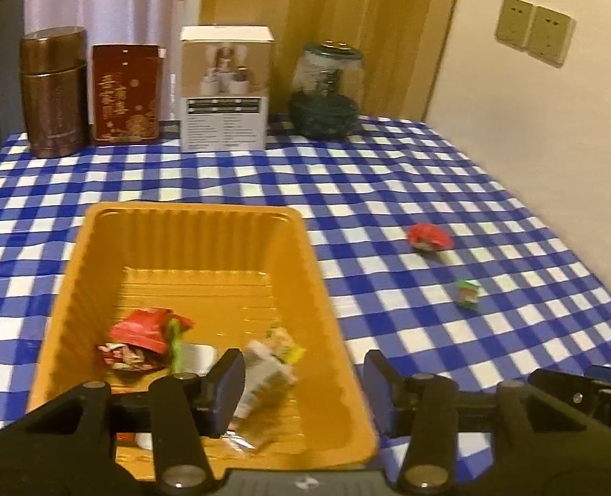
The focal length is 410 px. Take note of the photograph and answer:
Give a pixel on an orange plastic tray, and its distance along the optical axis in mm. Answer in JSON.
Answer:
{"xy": [200, 239], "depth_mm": 405}

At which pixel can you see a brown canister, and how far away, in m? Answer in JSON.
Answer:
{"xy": [53, 93], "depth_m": 0.500}

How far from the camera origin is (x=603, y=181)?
48.6 centimetres

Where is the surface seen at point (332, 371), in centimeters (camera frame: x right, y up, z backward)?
(1.9, -8.5, -27.6)

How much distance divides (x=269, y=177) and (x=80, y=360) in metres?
0.39

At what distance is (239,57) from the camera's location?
54.3 centimetres

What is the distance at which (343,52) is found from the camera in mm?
628

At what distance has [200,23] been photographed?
613 mm

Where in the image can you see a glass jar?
(328,90)

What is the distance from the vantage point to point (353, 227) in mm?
515

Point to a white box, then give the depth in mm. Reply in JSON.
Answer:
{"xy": [225, 90], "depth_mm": 571}

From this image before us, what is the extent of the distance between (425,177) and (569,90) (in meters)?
0.29

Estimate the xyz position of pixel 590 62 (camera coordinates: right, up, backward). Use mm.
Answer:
(430, 282, -467)

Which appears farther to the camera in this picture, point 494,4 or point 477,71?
point 477,71

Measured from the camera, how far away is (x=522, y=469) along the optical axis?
0.181 feet

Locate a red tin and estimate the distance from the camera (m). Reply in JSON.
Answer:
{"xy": [125, 96], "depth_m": 0.559}

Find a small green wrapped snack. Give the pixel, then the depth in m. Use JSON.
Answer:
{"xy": [467, 293], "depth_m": 0.429}

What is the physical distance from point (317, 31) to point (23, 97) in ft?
1.71

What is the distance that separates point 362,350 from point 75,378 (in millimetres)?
243

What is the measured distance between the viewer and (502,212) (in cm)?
61.1

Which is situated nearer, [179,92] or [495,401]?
[495,401]

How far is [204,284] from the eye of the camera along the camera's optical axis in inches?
15.90

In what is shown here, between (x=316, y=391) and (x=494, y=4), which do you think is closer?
(x=316, y=391)
